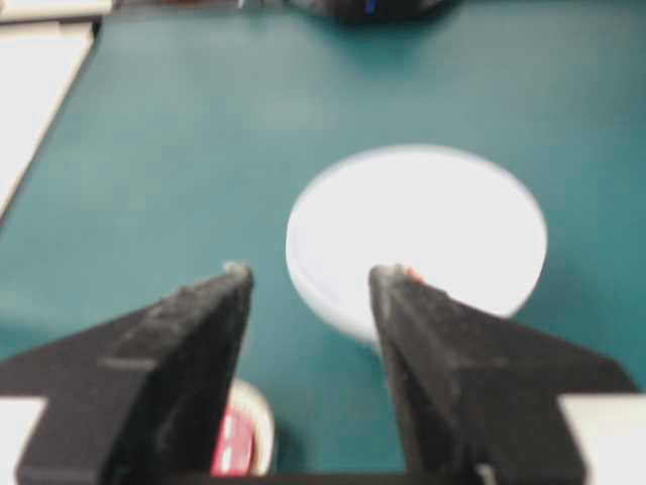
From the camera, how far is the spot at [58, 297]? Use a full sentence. The spot at [58, 297] sits 46.2 cm from the camera.
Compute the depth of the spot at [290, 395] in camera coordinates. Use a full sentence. Seen from the camera, the spot at [290, 395] lies at a depth of 39.4 cm.
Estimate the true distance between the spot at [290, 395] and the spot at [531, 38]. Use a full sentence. distance from the spot at [290, 395] to the spot at [531, 38] is roughly 41.8 cm
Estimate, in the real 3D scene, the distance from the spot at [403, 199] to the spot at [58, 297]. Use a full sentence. The distance of the spot at [403, 199] from the spot at [58, 297] is about 25.1 cm.
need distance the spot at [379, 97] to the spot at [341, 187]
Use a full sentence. A string stretched from the spot at [379, 97] to the spot at [341, 187] would measure 17.1 cm.
